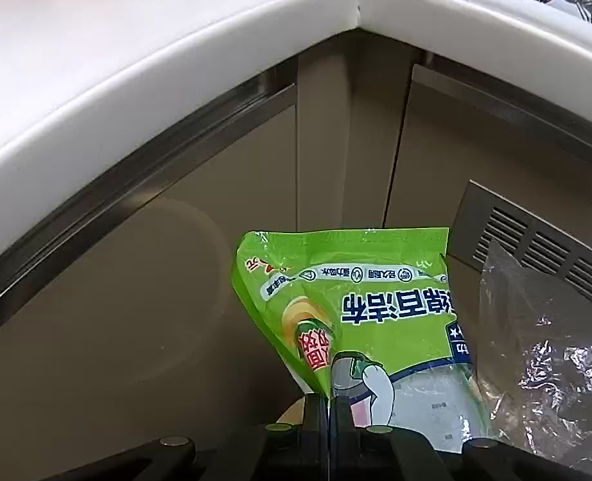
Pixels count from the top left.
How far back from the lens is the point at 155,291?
Around 27.2 centimetres

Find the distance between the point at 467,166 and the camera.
Around 33.0 centimetres

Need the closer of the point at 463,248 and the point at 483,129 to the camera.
The point at 483,129

